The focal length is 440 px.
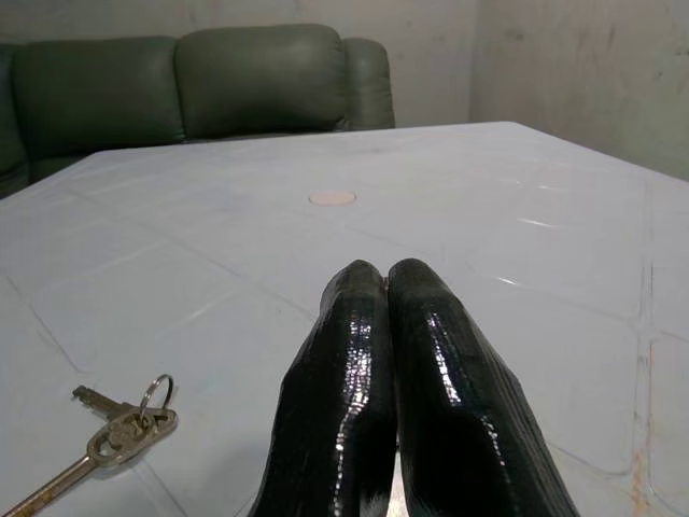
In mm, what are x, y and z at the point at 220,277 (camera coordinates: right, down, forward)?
(-84, 14, 293)

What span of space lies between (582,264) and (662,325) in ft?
0.237

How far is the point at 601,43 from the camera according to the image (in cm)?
93.8

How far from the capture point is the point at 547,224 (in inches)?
13.96

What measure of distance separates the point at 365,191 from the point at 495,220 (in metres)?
0.142

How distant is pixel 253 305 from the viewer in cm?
25.7

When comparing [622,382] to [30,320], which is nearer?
[622,382]

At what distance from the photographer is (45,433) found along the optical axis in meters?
0.177

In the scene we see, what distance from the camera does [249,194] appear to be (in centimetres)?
46.1

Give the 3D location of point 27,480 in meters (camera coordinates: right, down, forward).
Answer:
(-0.114, 0.081, 0.157)

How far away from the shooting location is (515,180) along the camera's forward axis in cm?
46.9

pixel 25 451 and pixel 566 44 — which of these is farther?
pixel 566 44

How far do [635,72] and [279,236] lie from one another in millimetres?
865

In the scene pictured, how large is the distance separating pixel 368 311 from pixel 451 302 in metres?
0.014

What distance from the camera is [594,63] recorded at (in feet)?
3.163

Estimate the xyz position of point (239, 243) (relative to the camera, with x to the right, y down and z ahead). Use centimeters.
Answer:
(-8.3, -0.9, 34.3)

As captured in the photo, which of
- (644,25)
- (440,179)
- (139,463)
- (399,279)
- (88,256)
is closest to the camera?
(399,279)

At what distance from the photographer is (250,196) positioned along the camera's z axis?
1.487ft

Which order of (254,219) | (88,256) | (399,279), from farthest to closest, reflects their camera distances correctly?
(254,219)
(88,256)
(399,279)

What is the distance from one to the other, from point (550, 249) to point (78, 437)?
29.9 centimetres

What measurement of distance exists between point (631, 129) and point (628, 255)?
0.737 meters

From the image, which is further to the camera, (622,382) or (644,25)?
(644,25)

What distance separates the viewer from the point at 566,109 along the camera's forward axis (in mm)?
1084
